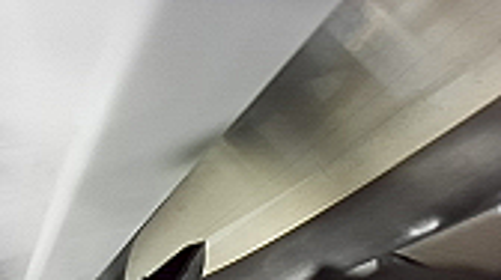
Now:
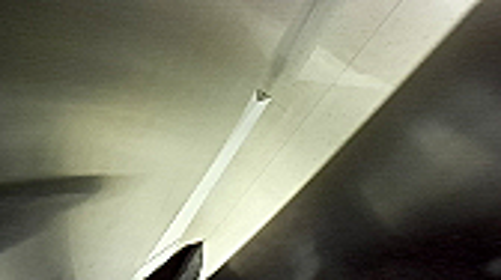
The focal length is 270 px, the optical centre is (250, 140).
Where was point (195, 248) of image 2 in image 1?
on the gripper
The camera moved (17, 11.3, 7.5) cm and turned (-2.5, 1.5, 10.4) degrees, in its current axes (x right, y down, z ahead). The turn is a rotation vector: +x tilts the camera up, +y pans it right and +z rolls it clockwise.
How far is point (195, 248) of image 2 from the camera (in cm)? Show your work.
Same point in image 1: it moves with the camera, so can't triangulate
Estimated depth ≈ 10.0 cm
